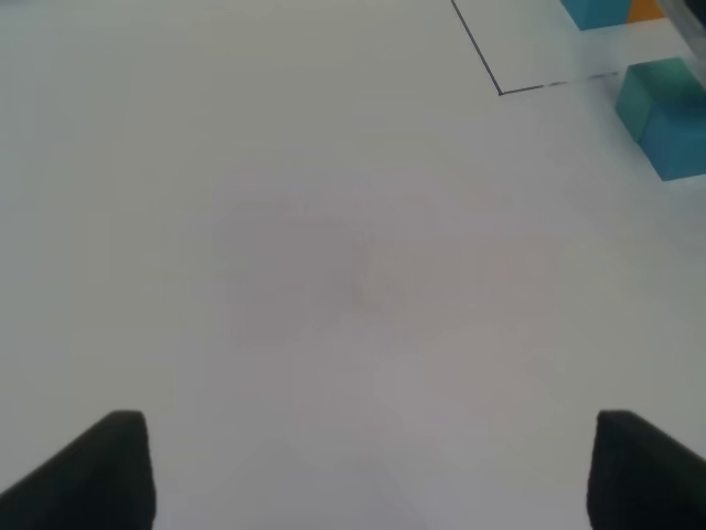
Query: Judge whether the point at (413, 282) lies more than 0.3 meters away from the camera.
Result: Yes.
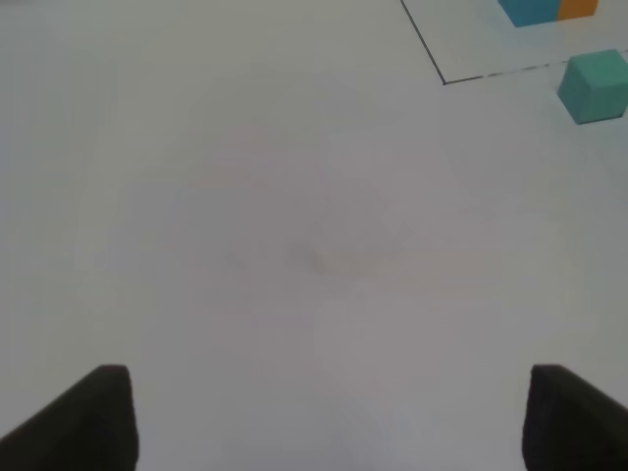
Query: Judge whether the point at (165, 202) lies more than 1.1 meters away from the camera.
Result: No.
